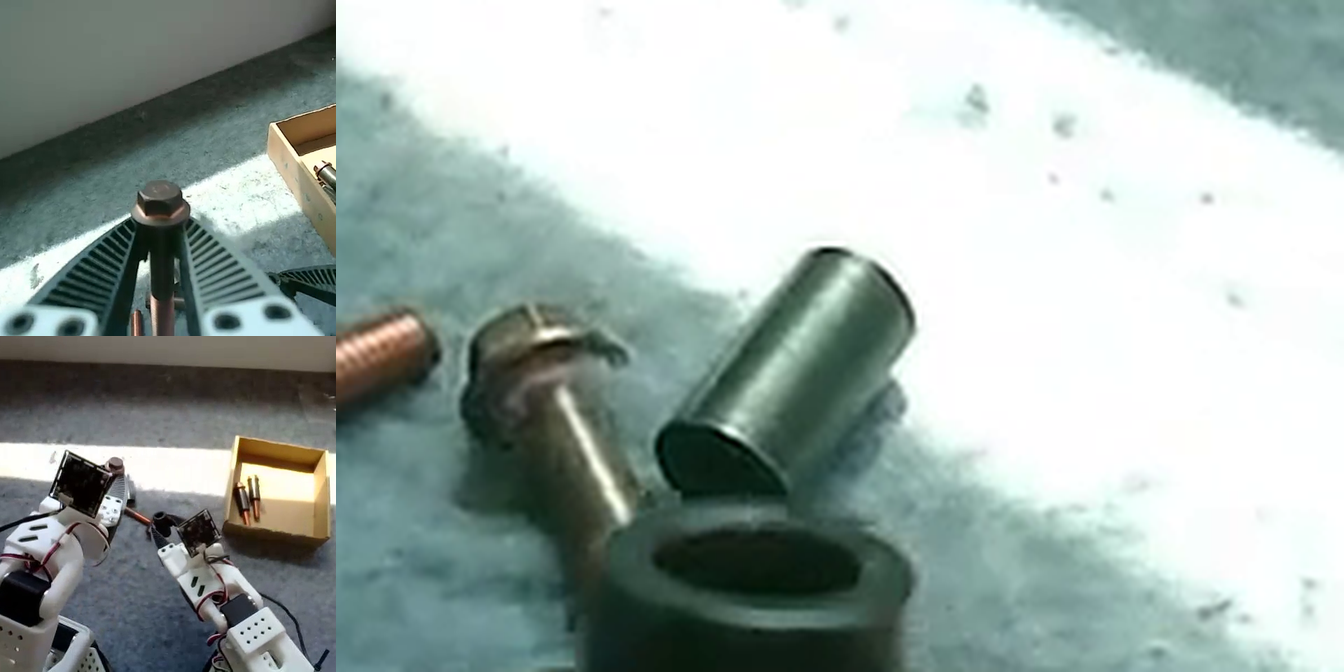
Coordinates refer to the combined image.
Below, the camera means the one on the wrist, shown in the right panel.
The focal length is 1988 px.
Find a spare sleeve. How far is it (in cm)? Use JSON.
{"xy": [797, 373], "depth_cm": 23.2}
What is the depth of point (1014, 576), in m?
0.23
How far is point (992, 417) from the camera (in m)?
0.25
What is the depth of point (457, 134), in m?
0.28
